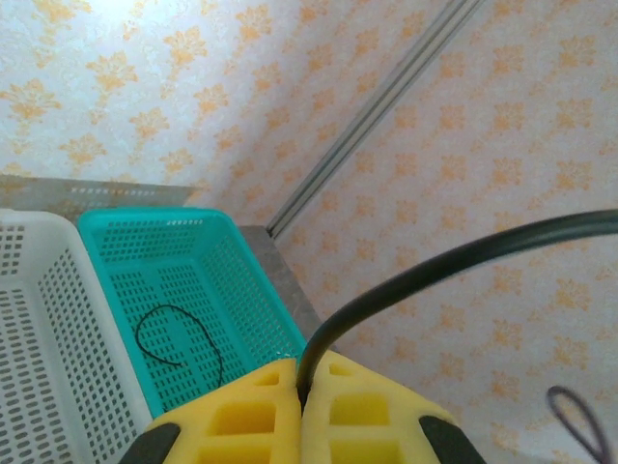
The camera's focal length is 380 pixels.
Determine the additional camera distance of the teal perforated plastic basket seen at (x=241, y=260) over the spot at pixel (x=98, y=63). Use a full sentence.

The extra depth of the teal perforated plastic basket seen at (x=241, y=260) over the spot at pixel (x=98, y=63) is 23.1 centimetres.

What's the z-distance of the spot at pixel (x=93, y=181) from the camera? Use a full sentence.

In camera coordinates, the spot at pixel (x=93, y=181) has a depth of 56.4 centimetres.

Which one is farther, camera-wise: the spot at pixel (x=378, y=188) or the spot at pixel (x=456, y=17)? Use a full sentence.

Between the spot at pixel (x=456, y=17) and the spot at pixel (x=378, y=188), the one that lies farther from the camera is the spot at pixel (x=378, y=188).

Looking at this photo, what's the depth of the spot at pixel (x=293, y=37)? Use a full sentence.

The spot at pixel (x=293, y=37) lies at roughly 55.0 centimetres from the camera.

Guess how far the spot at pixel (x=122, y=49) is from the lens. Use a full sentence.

Looking through the camera, the spot at pixel (x=122, y=49) is about 43.7 centimetres away.

